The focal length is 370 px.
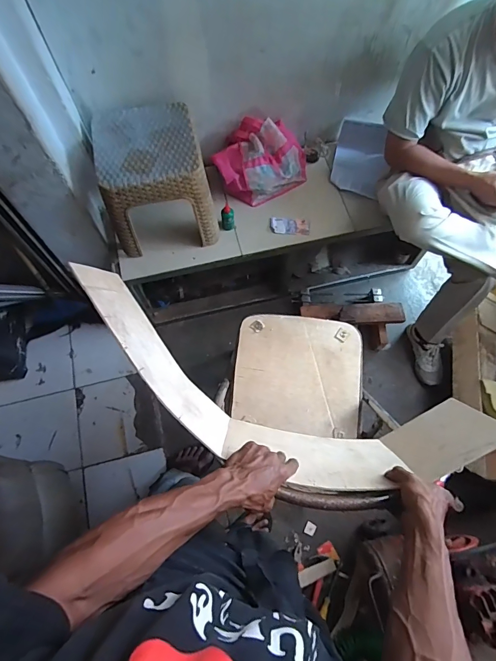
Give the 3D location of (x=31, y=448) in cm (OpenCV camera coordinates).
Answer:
(-74.5, 40.6, 127.3)

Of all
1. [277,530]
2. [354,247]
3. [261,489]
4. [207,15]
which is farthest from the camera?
[354,247]

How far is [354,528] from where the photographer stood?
1.22 meters

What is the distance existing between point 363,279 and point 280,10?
951 mm

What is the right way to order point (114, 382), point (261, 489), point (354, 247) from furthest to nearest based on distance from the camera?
1. point (354, 247)
2. point (114, 382)
3. point (261, 489)

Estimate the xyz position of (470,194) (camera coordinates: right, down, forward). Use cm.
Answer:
(61.5, -37.6, 102.2)

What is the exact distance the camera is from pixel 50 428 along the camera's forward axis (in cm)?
130.2

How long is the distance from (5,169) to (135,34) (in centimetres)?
48.0

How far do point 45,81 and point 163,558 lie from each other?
1.03 metres

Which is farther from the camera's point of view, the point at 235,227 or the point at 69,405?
the point at 69,405

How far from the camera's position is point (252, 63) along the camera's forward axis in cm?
109.6

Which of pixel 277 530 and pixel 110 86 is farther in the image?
pixel 277 530

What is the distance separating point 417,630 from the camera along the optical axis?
386 mm

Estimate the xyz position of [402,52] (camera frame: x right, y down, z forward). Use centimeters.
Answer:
(47.3, -85.3, 113.4)

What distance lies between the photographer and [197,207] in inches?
41.29

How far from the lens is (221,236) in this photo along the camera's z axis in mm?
1202

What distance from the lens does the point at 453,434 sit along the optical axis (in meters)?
0.65

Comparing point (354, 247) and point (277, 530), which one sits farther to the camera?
point (354, 247)

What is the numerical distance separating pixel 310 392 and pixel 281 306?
58.6 cm

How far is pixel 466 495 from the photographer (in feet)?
3.58

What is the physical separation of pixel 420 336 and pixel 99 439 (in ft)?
4.04

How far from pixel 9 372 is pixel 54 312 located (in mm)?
261

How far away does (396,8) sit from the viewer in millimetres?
1059
